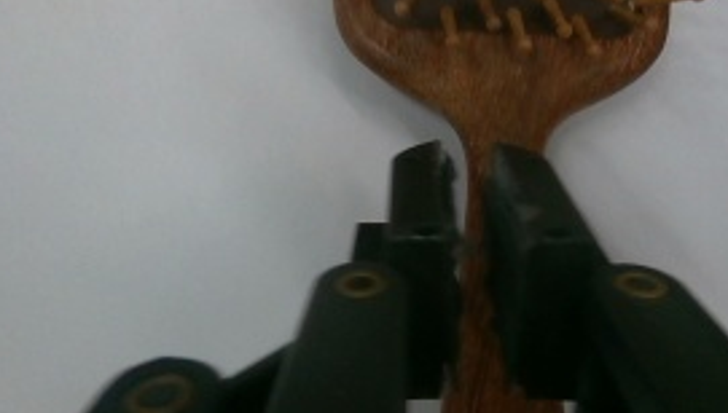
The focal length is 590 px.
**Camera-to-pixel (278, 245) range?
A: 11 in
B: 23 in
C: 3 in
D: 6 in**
D: 6 in

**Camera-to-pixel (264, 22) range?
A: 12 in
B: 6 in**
B: 6 in

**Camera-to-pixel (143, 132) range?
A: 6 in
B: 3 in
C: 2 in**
A: 6 in

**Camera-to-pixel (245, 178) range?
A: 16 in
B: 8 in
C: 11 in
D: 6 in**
D: 6 in

